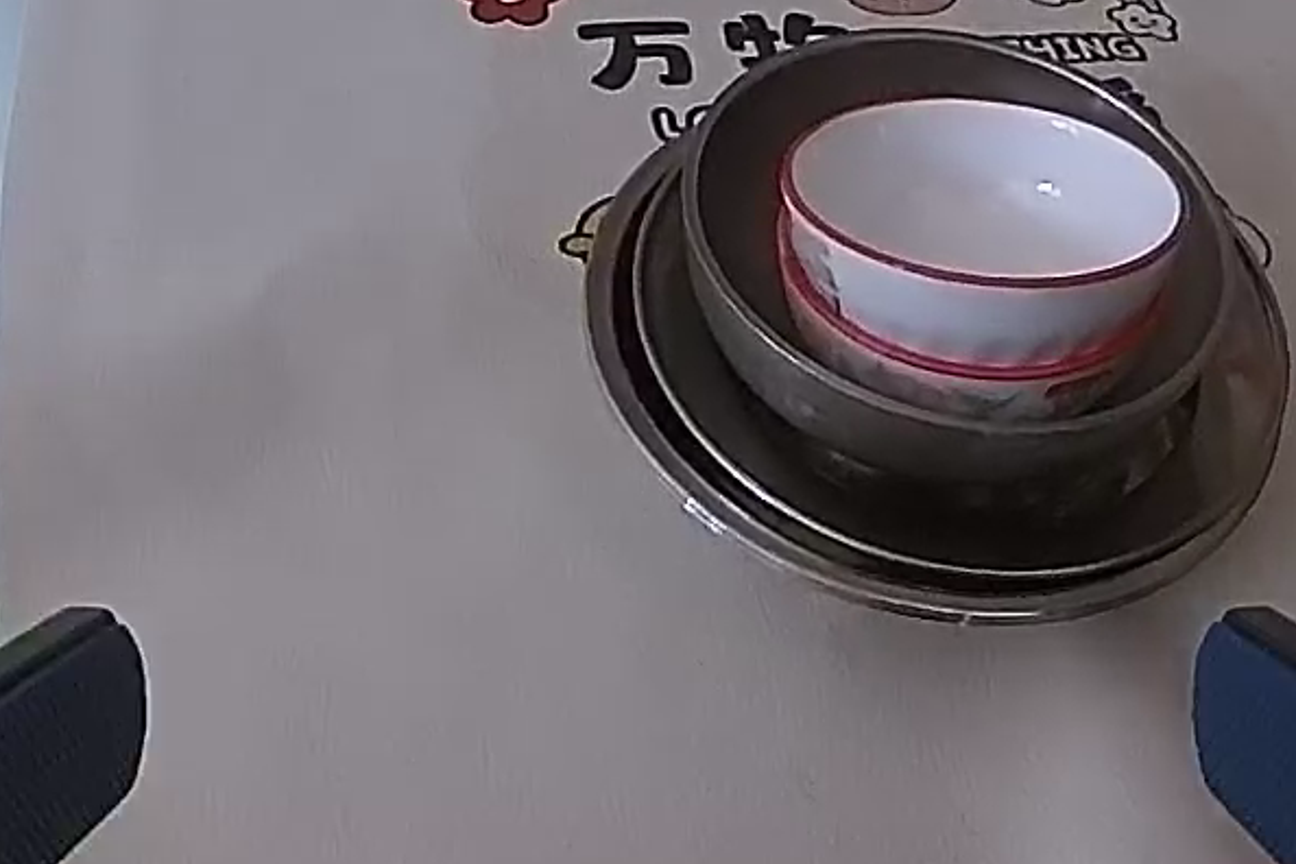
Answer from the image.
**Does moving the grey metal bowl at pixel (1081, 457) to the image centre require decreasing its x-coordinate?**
yes

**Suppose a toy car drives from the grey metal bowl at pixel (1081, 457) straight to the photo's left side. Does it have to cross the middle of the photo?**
yes

